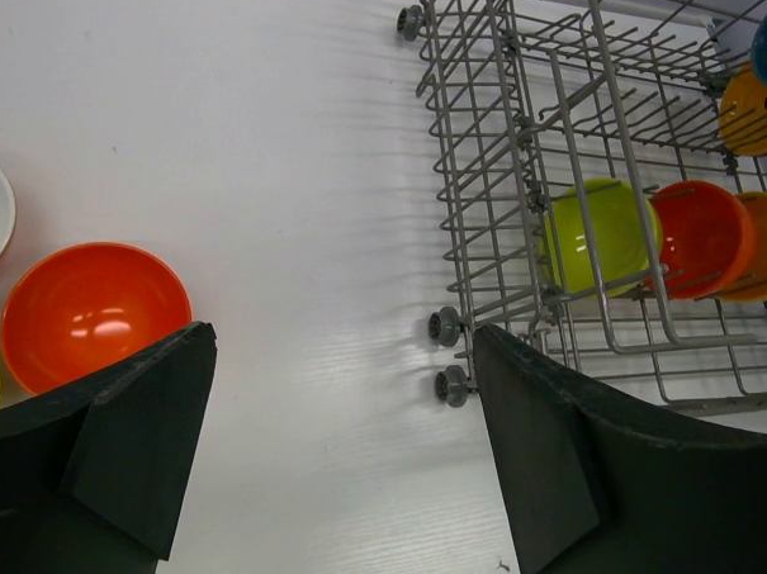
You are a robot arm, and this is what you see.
What's the spacing between the jaw tips and the lime green bowl at 610,197? Answer: 37.8 cm
In gripper-forward terms, how far away is the orange bowl at 95,302 from the tips? Answer: 12.9 cm
how much do we shift the wrist sideways to center the fingers on the rack at 509,123 Answer: 11.0 cm right
What's the depth to the rack at 509,123? Answer: 35.5 cm
Exercise: find the lateral displacement from the fingertips to the orange bowl at 95,302. Answer: 18.8 cm left
